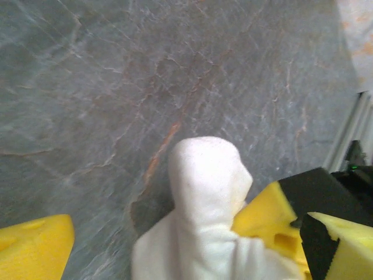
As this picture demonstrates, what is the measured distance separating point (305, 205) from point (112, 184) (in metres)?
0.110

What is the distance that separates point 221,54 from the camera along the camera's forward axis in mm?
227

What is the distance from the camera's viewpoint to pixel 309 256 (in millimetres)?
87

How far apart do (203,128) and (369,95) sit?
2.008 feet

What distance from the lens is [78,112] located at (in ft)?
0.448

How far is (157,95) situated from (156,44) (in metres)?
0.040

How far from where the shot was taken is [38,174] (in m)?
0.121

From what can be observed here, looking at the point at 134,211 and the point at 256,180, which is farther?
the point at 256,180

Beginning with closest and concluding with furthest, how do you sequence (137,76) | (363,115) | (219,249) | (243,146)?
(219,249)
(137,76)
(243,146)
(363,115)

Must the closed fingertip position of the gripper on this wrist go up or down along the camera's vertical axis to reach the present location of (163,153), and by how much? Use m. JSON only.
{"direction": "up", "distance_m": 0.025}

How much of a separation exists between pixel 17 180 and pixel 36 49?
2.84 inches

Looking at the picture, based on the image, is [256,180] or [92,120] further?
[256,180]

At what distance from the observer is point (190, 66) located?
0.651 ft

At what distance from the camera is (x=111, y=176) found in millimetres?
145

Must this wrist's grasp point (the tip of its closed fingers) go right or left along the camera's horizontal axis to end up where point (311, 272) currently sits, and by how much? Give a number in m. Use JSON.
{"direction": "right", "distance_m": 0.047}

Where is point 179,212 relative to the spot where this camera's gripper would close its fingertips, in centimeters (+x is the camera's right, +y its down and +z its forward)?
(-0.4, 0.3, 2.7)

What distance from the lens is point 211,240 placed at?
113mm

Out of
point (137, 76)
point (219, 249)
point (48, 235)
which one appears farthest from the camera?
point (137, 76)

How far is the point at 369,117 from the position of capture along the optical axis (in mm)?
563

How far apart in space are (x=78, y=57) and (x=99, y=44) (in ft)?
0.060

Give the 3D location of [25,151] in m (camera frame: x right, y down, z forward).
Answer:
(-0.082, 0.006, 0.118)

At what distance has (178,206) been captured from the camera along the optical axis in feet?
0.399

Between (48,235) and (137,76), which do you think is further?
(137,76)

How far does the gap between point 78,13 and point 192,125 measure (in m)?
0.111

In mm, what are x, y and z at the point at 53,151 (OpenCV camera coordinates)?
(-72, 6, 126)

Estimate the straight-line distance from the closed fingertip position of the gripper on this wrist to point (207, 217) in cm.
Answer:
2.5

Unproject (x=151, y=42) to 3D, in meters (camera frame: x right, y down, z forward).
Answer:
(-0.025, -0.076, 0.176)
